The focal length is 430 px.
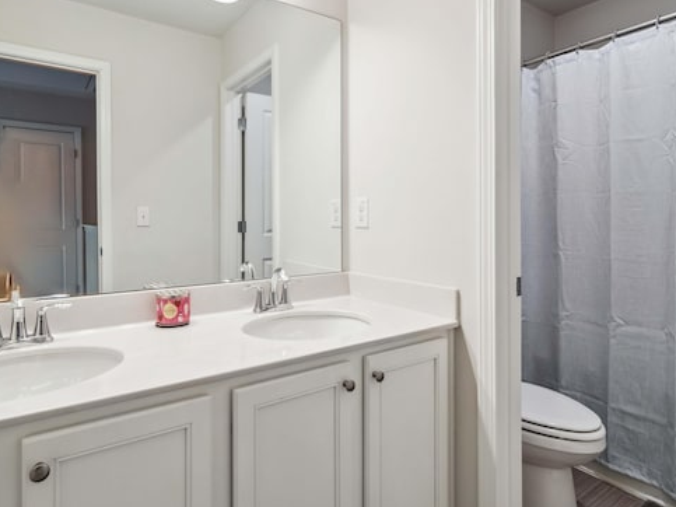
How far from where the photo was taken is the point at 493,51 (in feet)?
3.99

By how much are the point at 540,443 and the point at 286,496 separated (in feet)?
3.34

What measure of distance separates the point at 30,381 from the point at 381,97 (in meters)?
1.39

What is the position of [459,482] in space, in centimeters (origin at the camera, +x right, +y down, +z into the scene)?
(37, 70, 138)

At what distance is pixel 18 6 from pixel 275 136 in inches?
34.3

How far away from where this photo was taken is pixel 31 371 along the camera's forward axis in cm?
100

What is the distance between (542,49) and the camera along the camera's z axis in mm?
2660

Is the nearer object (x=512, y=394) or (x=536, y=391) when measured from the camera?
(x=512, y=394)

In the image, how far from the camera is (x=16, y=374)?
0.98 metres

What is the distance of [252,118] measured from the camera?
1.61m

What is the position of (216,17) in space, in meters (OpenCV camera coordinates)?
(-0.43, -0.82, 1.46)

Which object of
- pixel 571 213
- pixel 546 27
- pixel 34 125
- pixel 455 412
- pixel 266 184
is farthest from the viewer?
pixel 546 27

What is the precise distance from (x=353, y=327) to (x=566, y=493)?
3.32ft

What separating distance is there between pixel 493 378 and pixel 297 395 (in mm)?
589

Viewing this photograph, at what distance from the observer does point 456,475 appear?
138cm

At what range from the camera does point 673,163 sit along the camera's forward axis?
179cm

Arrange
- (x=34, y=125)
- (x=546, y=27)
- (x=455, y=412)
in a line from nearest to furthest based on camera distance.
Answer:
(x=34, y=125)
(x=455, y=412)
(x=546, y=27)

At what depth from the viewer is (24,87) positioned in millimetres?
1118

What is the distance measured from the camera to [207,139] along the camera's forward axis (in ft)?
4.92

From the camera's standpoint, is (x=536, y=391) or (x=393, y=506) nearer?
(x=393, y=506)

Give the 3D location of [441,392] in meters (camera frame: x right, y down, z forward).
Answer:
(0.30, 0.41, 1.32)

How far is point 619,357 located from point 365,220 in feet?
4.19

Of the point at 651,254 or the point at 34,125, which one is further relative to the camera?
the point at 651,254
